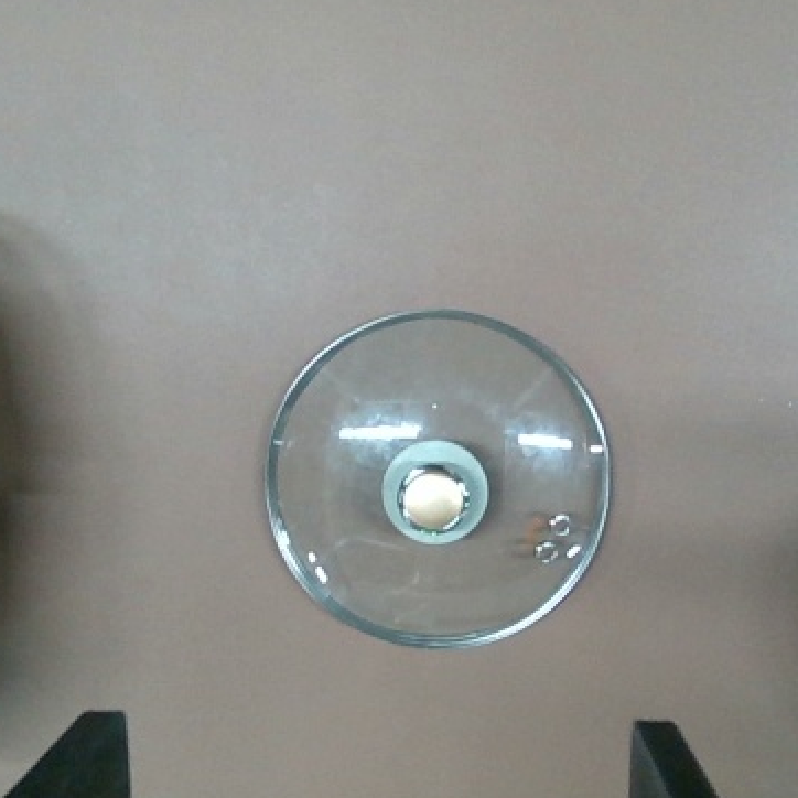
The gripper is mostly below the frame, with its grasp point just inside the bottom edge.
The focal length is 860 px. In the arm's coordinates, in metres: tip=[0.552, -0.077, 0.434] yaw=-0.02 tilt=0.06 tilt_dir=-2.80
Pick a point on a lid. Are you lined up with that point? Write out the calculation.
Lid: pixel (439, 455)
Going straight down, the gripper lands at: (450, 476)
Gap right in the image ≈ -0.007 m
Gap up in the image ≈ 0.012 m
Image right, in the arm's axes = (cos(yaw), sin(yaw)) = (cos(-0.02), sin(-0.02)) = (1.000, -0.020)
Image up, in the arm's axes = (-sin(yaw), cos(yaw)) = (0.020, 1.000)
Move = gap right × image right + gap up × image up = -0.007 × (1.000, -0.020) + 0.012 × (0.020, 1.000) = (-0.007, 0.012) m
Goal = tip + move = (0.552, -0.077) + (-0.007, 0.012) = (0.545, -0.065) m
Length of the move = √((-0.007)² + 0.012²) = 0.014 m
Lined up (within 0.02 m)? 0.014 < 0.02, so yes
